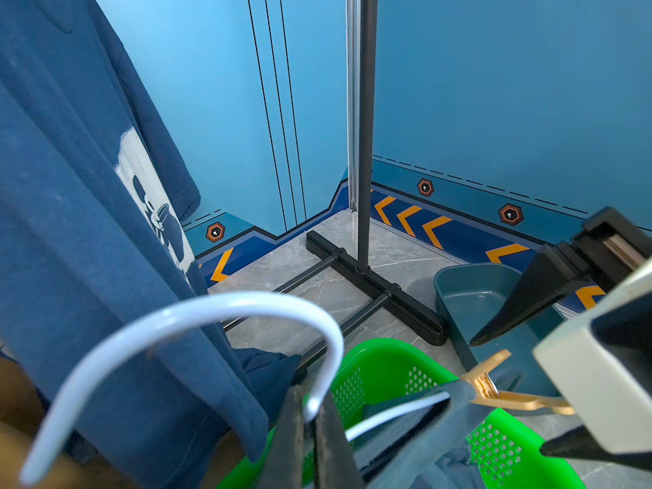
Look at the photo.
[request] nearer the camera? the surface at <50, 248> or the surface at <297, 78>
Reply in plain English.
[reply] Measured from the camera, the closer of the surface at <50, 248> and the surface at <297, 78> is the surface at <50, 248>.
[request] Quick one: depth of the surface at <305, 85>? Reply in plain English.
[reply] In this image, the depth of the surface at <305, 85> is roughly 65.9 cm.
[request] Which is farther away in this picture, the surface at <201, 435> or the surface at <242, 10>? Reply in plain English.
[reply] Looking at the surface at <201, 435> and the surface at <242, 10>, the one further back is the surface at <242, 10>.
